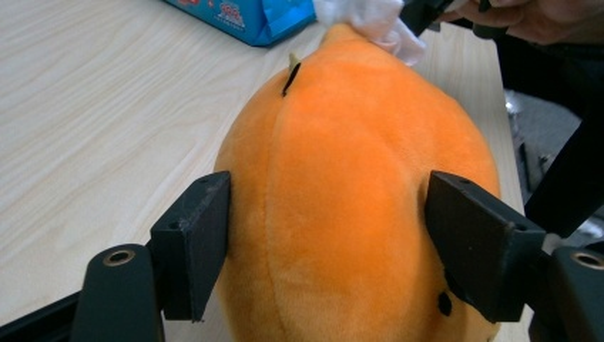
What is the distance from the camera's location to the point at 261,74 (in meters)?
0.27

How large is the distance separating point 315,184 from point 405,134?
3.6 cm

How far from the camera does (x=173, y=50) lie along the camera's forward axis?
27.7cm

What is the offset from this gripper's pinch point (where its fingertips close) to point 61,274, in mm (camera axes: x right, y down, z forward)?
(-125, 42, 34)

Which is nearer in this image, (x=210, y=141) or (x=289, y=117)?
(x=289, y=117)

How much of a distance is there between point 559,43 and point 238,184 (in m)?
0.28

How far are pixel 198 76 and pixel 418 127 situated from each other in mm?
212

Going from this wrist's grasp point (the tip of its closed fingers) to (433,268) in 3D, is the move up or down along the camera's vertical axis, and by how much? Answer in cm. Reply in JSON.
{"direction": "down", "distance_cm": 2.0}

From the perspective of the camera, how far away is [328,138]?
8.5 cm

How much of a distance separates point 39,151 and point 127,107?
0.06m

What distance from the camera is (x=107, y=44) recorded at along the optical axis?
0.879ft

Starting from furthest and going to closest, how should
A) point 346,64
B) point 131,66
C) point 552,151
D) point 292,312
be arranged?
point 552,151
point 131,66
point 346,64
point 292,312

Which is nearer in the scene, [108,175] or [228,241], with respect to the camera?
[228,241]

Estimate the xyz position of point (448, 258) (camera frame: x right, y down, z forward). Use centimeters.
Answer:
(3.9, 2.4, 8.3)

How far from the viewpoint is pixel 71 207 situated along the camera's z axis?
0.554ft

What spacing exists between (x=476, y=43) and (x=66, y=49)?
17.19 inches

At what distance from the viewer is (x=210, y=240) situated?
7.6 centimetres

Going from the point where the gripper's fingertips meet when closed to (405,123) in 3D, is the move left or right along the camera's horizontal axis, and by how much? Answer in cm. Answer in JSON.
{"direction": "right", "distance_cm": 2.3}

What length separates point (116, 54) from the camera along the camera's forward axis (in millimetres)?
261

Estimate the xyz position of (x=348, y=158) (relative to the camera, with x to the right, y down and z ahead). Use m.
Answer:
(0.012, -0.003, 0.084)

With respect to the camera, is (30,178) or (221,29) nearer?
(30,178)

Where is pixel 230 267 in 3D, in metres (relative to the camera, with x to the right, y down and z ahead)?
(-0.019, 0.026, 0.084)

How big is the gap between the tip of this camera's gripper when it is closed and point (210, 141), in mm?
127

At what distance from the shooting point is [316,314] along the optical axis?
7.0 centimetres

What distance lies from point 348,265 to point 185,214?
41mm

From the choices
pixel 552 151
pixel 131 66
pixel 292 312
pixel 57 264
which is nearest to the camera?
pixel 292 312

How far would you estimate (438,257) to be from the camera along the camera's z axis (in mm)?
89
